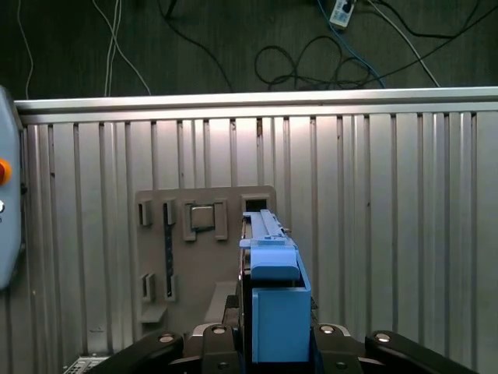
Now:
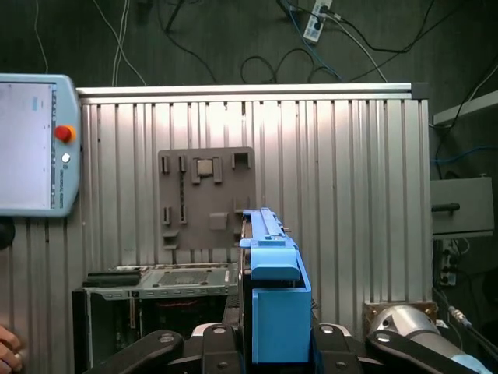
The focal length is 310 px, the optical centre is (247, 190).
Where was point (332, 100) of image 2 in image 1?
[393, 114]
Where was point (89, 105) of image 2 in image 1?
[37, 125]
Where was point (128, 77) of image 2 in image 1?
[124, 74]
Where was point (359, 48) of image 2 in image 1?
[398, 34]
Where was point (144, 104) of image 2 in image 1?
[114, 124]
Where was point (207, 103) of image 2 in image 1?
[205, 120]
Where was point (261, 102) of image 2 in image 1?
[286, 118]
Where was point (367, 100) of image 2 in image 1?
[446, 113]
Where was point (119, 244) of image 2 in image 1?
[83, 322]
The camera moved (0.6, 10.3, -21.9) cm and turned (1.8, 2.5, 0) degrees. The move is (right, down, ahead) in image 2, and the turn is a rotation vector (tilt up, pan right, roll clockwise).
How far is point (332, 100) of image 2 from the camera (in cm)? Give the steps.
In image 1: (393, 114)
Lens distortion: small
Corrected for the turn = (393, 114) rotated by (-1.8, -2.5, 0) degrees = (376, 126)
Parallax in x = 376 - 332 = 44 px
Pixels from centre = 376 - 247 = 129 px
Depth = (focal length * move right - pixels from centre * move ahead) / parallax = (310 * 0.6 - 129 * (-21.9)) / 44 = (186 - (-2825.1)) / 44 = 3011.1 / 44 = 68.4 cm
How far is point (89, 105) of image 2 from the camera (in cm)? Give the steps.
In image 1: (37, 125)
Lens distortion: small
Corrected for the turn = (37, 125) rotated by (-1.8, -2.5, 0) degrees = (18, 133)
Parallax in x = 18 - 89 = -71 px
Pixels from centre = 18 - 247 = -229 px
Depth = (focal length * move right - pixels from centre * move ahead) / parallax = (310 * 0.6 - (-229) * (-21.9)) / (-71) = (186 - 5015.1) / (-71) = -4829.1 / (-71) = 68.0 cm
